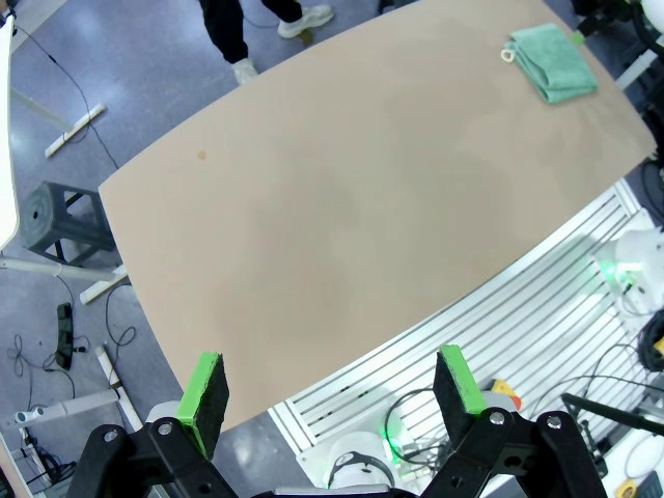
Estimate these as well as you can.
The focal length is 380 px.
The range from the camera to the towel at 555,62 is 659 mm.
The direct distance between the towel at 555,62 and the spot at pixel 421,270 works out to 571 mm.
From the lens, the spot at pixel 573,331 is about 734 mm away.
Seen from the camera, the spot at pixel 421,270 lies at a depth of 651 mm.
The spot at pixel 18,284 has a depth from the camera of 1710 mm.
